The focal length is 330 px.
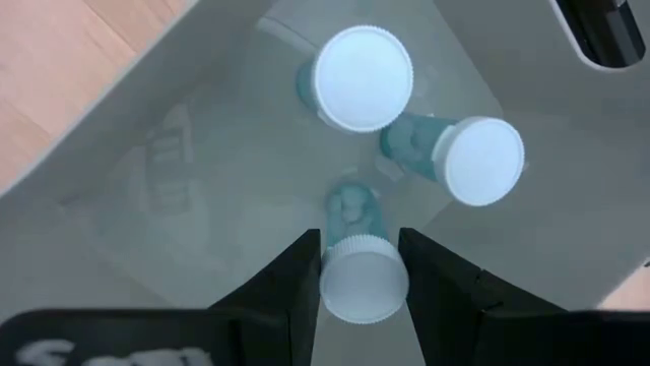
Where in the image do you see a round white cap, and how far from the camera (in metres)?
(362,266), 0.092 metres

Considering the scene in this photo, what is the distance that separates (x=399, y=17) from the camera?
0.464 ft

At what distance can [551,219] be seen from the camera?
0.396 ft

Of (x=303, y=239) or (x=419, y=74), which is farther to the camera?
(x=419, y=74)

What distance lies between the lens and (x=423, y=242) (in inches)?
3.64

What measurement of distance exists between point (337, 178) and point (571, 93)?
97mm

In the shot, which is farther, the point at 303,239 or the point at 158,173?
the point at 158,173

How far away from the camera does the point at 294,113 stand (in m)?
0.143

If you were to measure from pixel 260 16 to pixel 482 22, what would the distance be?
87 millimetres

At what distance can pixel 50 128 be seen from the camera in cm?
12.6

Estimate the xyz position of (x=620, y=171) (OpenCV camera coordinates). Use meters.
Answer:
(0.099, -0.004, 0.110)

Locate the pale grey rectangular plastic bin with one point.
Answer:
[183, 193]

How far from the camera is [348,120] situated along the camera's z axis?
85 mm

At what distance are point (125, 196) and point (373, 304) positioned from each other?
11.1 centimetres

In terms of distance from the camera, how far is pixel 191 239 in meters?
0.148

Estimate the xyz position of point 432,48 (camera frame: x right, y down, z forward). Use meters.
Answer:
(0.048, -0.061, 0.148)

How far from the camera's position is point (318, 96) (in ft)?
0.271

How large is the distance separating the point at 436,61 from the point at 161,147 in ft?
0.413

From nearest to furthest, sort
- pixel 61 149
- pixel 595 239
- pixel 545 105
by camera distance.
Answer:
pixel 61 149 → pixel 595 239 → pixel 545 105
